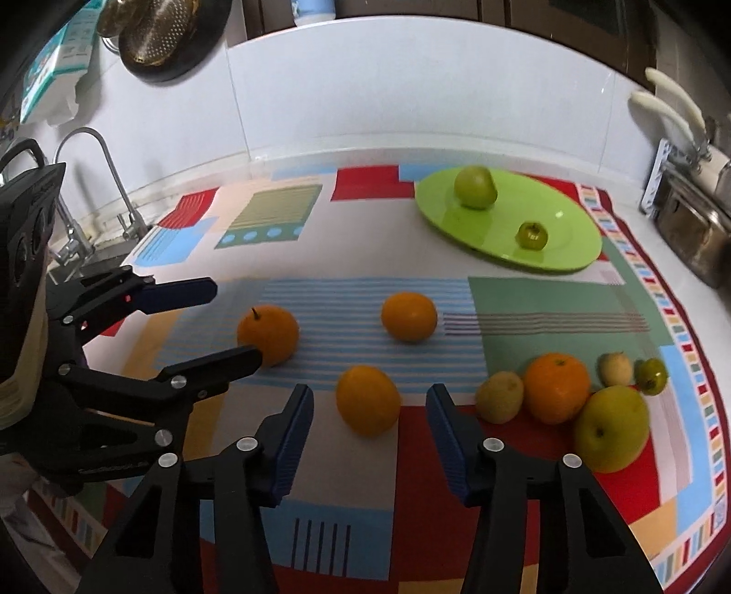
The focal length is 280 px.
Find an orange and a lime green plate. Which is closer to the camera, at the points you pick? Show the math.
Orange: pixel (366, 396), depth ≈ 13.3 cm
Lime green plate: pixel (524, 198), depth ≈ 29.9 cm
Comparison: 13.3 < 29.9
Closer to the camera: orange
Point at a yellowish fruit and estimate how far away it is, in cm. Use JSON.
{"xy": [498, 399], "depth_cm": 12.8}
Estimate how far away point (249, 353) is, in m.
0.132
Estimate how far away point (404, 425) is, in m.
0.148
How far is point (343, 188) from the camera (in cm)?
34.5
